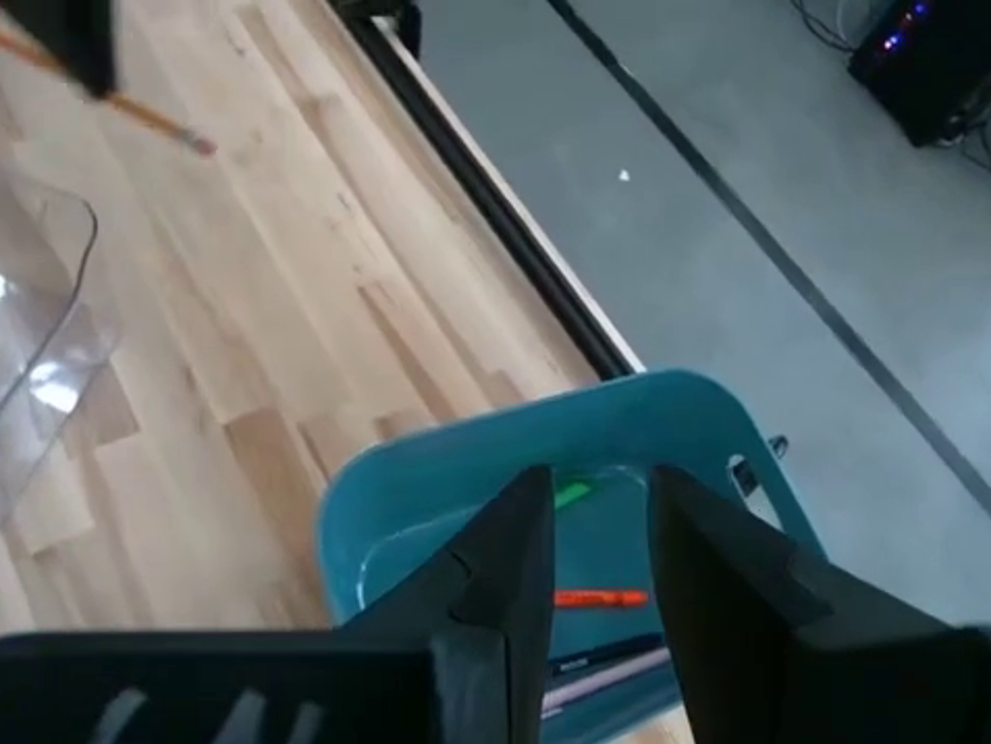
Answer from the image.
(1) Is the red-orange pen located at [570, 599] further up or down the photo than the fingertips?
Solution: down
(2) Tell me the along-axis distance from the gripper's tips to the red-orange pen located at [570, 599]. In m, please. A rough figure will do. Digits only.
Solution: 0.29
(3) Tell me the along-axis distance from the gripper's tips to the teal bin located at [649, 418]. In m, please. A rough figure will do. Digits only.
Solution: 0.34
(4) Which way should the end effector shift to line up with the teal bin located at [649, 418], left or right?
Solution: right
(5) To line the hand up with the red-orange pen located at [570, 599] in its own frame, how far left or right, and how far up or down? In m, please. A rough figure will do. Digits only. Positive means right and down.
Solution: [0.01, 0.25]
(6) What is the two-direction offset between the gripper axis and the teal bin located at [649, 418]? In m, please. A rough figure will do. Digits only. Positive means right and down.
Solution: [0.06, 0.14]
